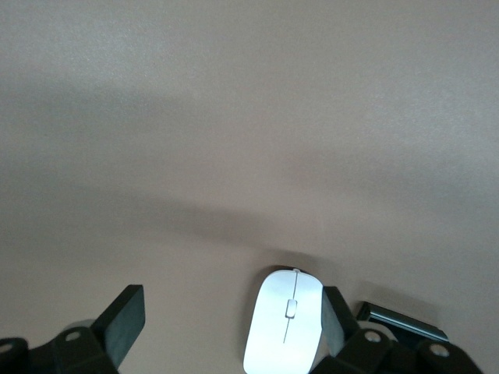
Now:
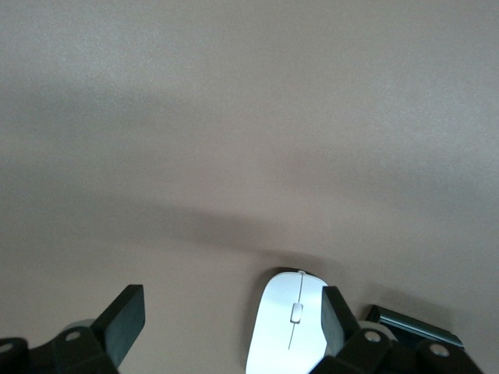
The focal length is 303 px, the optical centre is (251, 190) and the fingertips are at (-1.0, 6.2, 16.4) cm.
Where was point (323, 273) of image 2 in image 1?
[317, 271]
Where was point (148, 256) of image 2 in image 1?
[148, 253]
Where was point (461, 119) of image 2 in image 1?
[446, 127]
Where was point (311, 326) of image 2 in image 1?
[305, 321]
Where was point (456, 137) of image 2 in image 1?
[442, 144]
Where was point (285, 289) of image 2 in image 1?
[281, 286]
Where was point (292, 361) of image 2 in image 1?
[288, 355]
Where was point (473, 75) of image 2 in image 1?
[457, 86]
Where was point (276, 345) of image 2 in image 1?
[272, 339]
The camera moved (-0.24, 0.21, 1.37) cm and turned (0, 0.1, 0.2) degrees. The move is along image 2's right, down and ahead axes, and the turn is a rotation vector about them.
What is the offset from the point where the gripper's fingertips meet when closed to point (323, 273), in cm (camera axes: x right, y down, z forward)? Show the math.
Same point in image 1: (317, 271)
Lens distortion: small
Without the rotation = (317, 271) rotated by (0, -0.1, -0.2) degrees = (317, 271)
Parallax in x = 317 - 323 = -6 px, too small to triangulate
Estimated depth: about 23.9 cm
Right of the camera = (x - centre x) * depth / focal length = (323 - 251) * 23.9 / 303 = 5.7 cm
Down from the camera = (y - centre y) * depth / focal length = (273 - 190) * 23.9 / 303 = 6.5 cm
From the fingertips = (right, down, depth) - fingertips = (5.7, 6.5, 23.9) - (-1.0, 6.2, 16.4) = (6.7, 0.3, 7.5) cm
Between the fingers? no
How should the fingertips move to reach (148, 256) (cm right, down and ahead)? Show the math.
Same point in image 1: (148, 253)
Lens distortion: small
Without the rotation = (148, 253) rotated by (0, -0.1, -0.2) degrees = (148, 253)
Parallax in y = 253 - 256 = -3 px, too small to triangulate
Estimated depth: about 24.4 cm
Right of the camera = (x - centre x) * depth / focal length = (148 - 251) * 24.4 / 303 = -8.3 cm
Down from the camera = (y - centre y) * depth / focal length = (256 - 190) * 24.4 / 303 = 5.3 cm
From the fingertips = (right, down, depth) - fingertips = (-8.3, 5.3, 24.4) - (-1.0, 6.2, 16.4) = (-7.3, -0.9, 8.0) cm
Between the fingers? no
